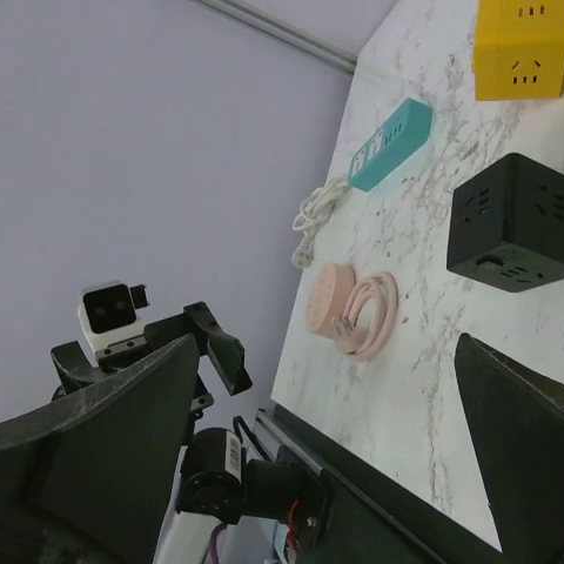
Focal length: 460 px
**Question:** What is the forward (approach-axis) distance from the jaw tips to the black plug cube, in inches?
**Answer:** 3.9 inches

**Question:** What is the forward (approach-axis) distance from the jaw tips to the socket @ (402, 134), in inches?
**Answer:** 14.8 inches

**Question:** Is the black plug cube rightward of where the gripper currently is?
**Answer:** yes

